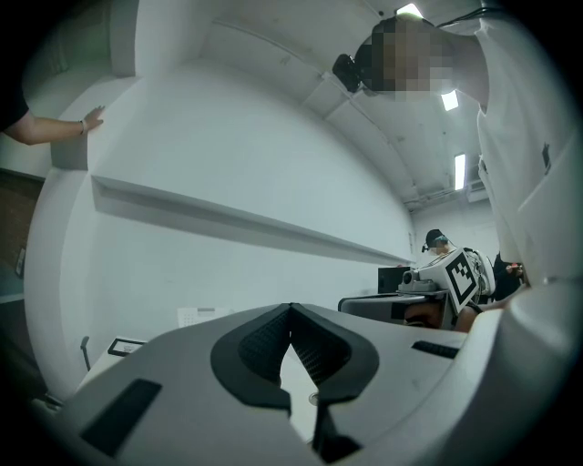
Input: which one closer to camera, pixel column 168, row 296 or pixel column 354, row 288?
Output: pixel column 168, row 296
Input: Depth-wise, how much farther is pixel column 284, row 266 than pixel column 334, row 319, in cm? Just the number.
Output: 89.9
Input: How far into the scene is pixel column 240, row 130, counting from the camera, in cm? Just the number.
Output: 79.1
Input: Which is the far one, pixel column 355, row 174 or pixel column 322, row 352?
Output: pixel column 355, row 174
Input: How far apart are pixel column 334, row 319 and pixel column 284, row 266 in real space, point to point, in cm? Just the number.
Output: 92.1
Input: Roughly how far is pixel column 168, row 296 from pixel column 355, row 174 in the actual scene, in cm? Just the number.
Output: 209.4
